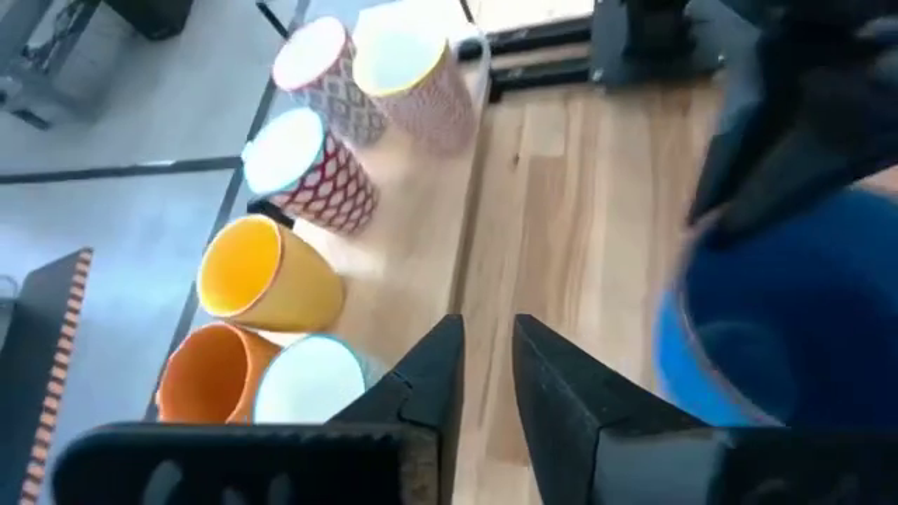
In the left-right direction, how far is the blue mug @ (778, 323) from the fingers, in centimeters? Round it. It's 12 cm right.
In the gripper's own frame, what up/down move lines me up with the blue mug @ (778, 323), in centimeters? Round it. Shift 3 cm down.
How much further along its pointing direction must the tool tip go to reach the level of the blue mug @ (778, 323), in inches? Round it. Roughly 3 in.
